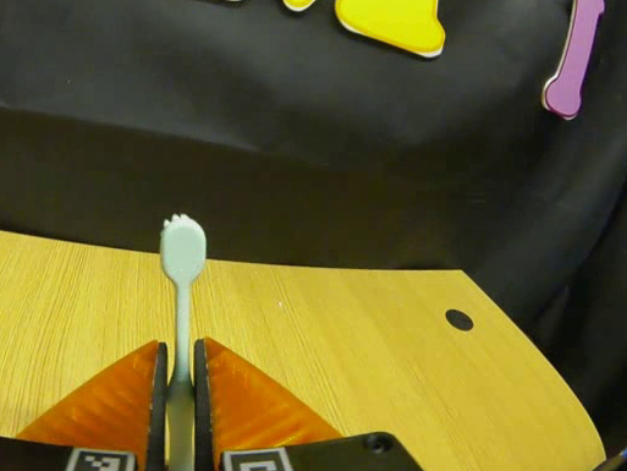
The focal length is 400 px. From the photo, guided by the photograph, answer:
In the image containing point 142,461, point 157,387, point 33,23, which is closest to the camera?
point 142,461

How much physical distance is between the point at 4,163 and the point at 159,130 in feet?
0.522

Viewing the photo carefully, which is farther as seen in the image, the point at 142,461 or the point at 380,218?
the point at 380,218

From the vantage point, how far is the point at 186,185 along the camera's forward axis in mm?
380

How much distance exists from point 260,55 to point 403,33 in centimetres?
16.3

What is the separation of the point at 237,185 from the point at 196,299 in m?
0.136

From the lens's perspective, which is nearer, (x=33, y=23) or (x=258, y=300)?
(x=33, y=23)

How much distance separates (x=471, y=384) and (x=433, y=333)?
97 mm

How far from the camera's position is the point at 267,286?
0.448 m

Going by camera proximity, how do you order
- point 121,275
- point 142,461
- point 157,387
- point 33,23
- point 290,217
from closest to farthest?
point 142,461, point 157,387, point 33,23, point 121,275, point 290,217

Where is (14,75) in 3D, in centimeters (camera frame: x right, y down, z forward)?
(-25.2, -16.0, 25.5)

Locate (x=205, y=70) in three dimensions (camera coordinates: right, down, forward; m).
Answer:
(-0.089, -0.167, 0.326)

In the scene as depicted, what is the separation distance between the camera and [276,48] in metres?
0.341

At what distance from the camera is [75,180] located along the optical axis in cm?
33.4

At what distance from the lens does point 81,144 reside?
1.034 ft

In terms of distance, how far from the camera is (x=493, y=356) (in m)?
0.490

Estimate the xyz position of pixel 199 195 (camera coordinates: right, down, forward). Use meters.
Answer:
(-0.113, -0.045, 0.394)

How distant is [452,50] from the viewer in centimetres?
40.7

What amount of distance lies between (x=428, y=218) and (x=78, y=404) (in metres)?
0.514

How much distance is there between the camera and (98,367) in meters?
0.261

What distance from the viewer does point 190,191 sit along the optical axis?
386 millimetres

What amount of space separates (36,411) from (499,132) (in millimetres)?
603
